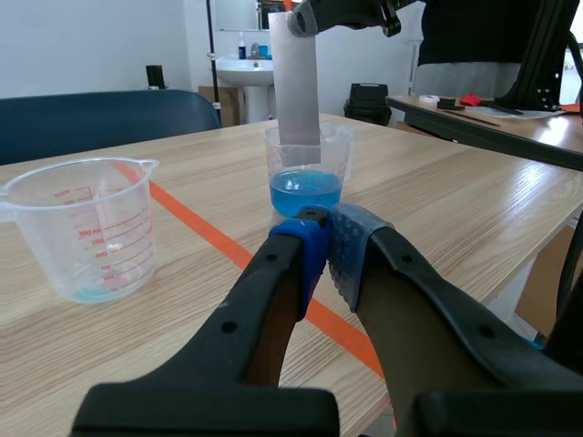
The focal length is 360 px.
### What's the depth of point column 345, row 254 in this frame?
Measured from the camera, point column 345, row 254 is 0.118m away.

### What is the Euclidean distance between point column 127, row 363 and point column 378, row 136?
The straight-line distance between point column 127, row 363 and point column 378, row 136 is 0.640m.

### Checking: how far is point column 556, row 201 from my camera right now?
From where the picture was taken, point column 556, row 201 is about 0.458m away.

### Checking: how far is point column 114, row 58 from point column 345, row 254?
The segment joining point column 114, row 58 and point column 345, row 254 has a length of 2.670m.

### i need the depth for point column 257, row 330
Looking through the camera, point column 257, row 330 is about 0.068m away.

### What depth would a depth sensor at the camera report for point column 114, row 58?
Along the camera's viewing axis, point column 114, row 58 is 2.265m out.

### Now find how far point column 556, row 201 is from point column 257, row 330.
A string stretched from point column 257, row 330 to point column 556, row 201 would measure 0.523m.

